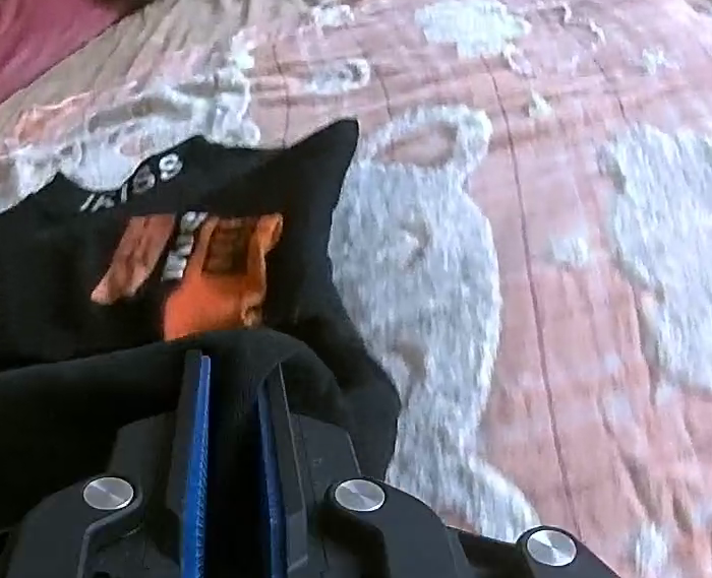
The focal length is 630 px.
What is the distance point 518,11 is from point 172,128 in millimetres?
332

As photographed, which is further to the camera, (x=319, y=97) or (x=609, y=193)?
(x=319, y=97)

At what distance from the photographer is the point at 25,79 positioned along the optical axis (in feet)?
2.929

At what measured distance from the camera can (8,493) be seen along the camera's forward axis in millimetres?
136

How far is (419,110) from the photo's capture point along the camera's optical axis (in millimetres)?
433

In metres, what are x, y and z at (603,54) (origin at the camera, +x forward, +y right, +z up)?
(0.413, 0.190, 0.164)

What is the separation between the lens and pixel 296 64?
552 mm

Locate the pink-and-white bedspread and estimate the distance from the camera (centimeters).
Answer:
(695, 262), 26.2 centimeters

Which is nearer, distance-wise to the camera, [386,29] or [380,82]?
[380,82]

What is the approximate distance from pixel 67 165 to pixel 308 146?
0.315 metres

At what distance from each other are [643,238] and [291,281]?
0.584 ft

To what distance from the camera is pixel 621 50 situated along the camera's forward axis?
0.409 metres

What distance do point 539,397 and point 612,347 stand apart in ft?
0.127

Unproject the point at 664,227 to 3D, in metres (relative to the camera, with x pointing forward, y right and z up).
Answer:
(0.281, 0.154, 0.026)

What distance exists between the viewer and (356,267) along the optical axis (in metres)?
0.338

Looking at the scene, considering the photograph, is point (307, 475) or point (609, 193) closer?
point (307, 475)

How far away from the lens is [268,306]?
0.315 m

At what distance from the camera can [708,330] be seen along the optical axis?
0.239 m
